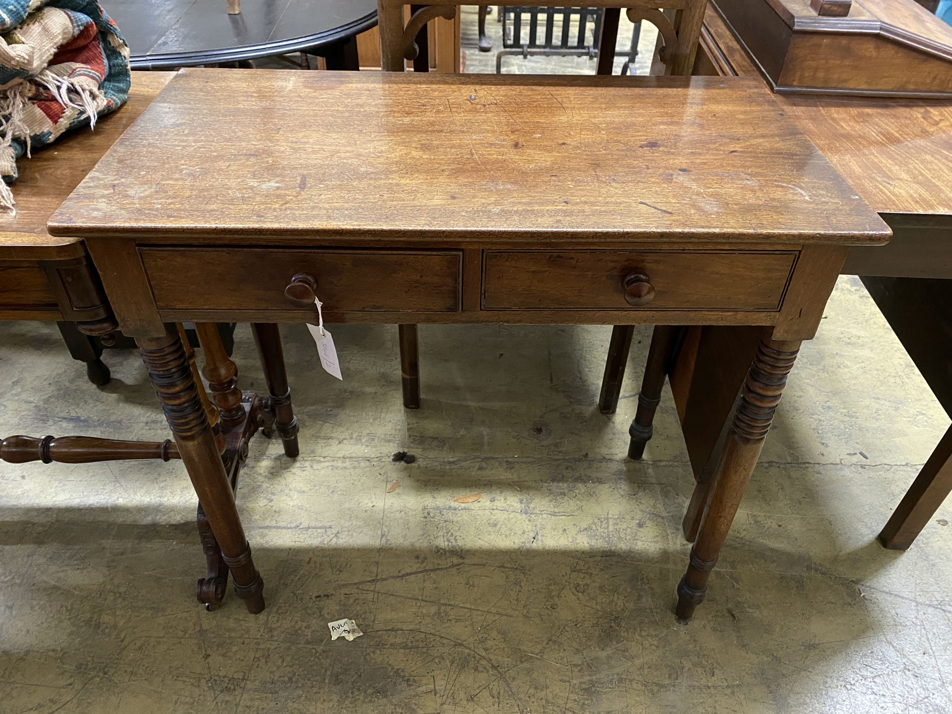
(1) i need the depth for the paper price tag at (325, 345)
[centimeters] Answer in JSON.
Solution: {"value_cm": 109.3}
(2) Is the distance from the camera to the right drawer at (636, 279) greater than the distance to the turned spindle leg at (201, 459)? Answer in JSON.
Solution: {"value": false}
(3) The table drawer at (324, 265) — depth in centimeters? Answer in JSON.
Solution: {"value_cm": 102.3}
